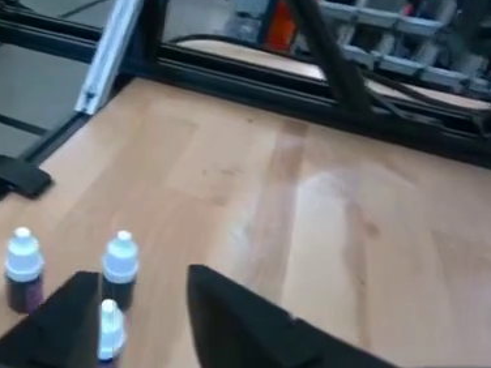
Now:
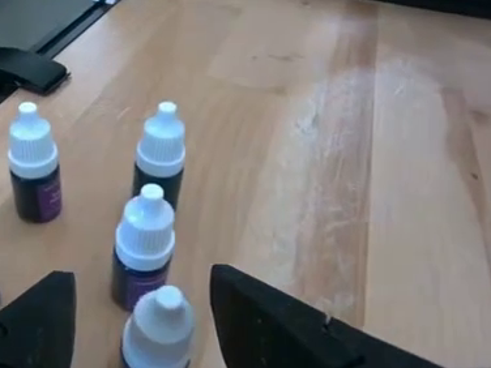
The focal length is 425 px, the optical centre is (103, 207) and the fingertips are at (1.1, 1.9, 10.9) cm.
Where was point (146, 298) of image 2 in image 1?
out of view
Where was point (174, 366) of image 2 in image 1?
out of view
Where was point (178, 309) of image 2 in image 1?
out of view
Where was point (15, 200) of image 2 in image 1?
[6, 294]
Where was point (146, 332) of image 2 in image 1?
out of view
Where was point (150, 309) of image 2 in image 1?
out of view
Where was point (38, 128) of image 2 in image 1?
[29, 246]
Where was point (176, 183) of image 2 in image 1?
[131, 287]
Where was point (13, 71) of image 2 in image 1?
[7, 177]
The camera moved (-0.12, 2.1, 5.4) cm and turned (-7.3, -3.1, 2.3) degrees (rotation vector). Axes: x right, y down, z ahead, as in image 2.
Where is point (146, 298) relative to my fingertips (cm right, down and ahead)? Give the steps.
Match in image 1: out of view, so can't triangulate
Depth: about 10.0 cm
Right of the camera = (x - centre x) * depth / focal length = (146 - 103) * 10.0 / 425 = 1.0 cm
Down from the camera = (y - centre y) * depth / focal length = (298 - 207) * 10.0 / 425 = 2.1 cm
From the fingertips = (right, down, depth) - fingertips = (1.0, 2.1, 10.0) - (1.1, 1.9, 10.9) = (-0.1, 0.2, -0.9) cm
Is that point where the fingertips would close? yes
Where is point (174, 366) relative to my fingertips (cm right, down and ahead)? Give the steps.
Match in image 1: out of view, so can't triangulate
Depth: about 9.8 cm
Right of the camera = (x - centre x) * depth / focal length = (174 - 103) * 9.8 / 425 = 1.6 cm
Down from the camera = (y - centre y) * depth / focal length = (366 - 207) * 9.8 / 425 = 3.7 cm
From the fingertips = (right, down, depth) - fingertips = (1.6, 3.7, 9.8) - (1.1, 1.9, 10.9) = (0.5, 1.8, -1.1) cm
Is that point where the fingertips would close? maybe
